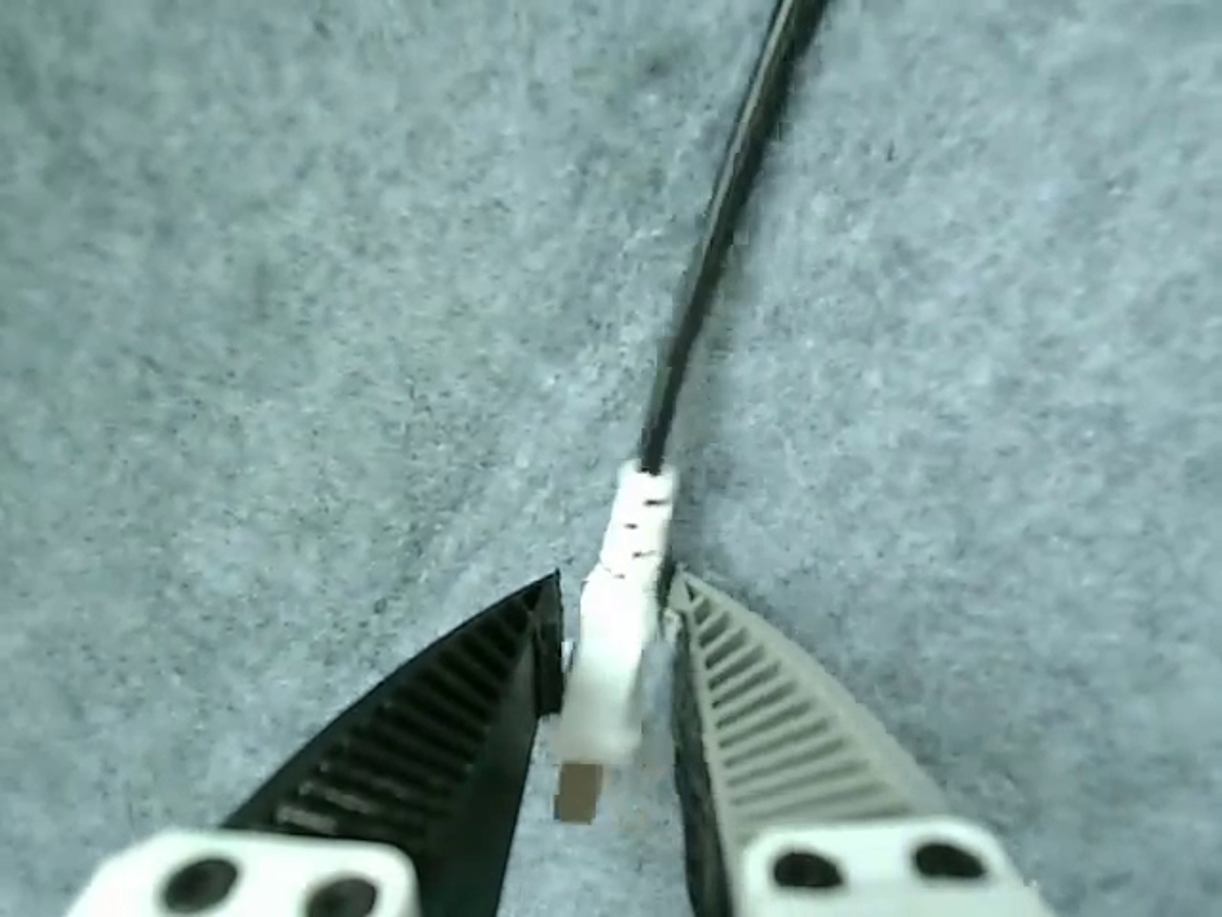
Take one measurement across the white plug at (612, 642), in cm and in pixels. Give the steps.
Physical size: about 4.1 cm
Endpoints: (593, 763), (641, 473)
Size in the image = sqrt((641 - 593)^2 + (763 - 473)^2) = 294 px
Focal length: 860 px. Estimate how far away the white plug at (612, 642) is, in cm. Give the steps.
Depth = focal length * physical size / size in the image = 860 * 4.1 / 294 = 12.0 cm
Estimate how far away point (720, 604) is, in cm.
11.5
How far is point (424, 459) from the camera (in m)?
0.13
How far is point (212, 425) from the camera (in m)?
0.13
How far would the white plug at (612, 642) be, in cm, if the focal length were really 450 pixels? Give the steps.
Depth = focal length * physical size / size in the image = 450 * 4.1 / 294 = 6.3 cm
